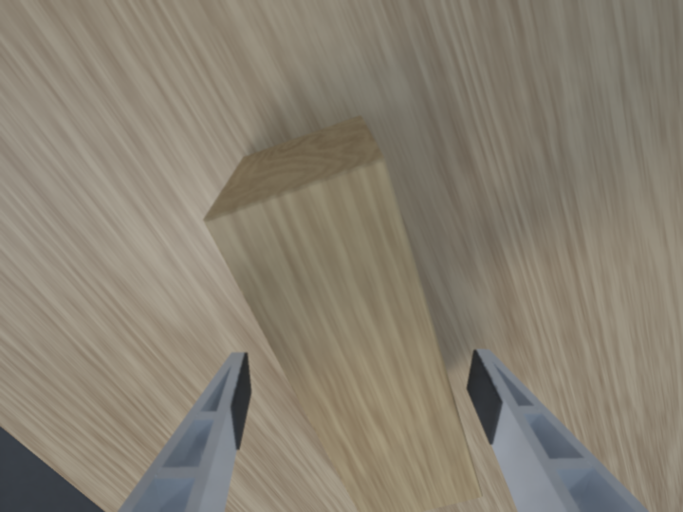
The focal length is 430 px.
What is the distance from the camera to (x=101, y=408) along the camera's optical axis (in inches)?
7.96

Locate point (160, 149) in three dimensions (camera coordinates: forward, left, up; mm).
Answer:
(149, 63, 37)

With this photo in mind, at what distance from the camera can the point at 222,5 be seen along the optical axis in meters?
0.130

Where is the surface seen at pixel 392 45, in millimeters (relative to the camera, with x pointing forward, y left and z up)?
(137, -16, 68)

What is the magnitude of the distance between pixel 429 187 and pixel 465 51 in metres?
0.046

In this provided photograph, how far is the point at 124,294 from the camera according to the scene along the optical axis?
0.174 metres

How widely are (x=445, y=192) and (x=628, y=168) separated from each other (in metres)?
0.069

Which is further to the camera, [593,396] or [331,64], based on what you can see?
[593,396]

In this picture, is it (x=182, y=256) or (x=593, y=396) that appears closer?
(x=182, y=256)

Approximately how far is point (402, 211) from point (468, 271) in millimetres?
40

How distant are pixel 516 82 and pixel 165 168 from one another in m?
0.125

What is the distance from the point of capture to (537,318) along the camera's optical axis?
190 millimetres

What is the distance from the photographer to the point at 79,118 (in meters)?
0.143

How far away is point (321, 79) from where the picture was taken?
14.1cm

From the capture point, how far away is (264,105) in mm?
144

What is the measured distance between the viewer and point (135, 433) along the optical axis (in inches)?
8.30

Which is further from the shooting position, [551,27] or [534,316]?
[534,316]
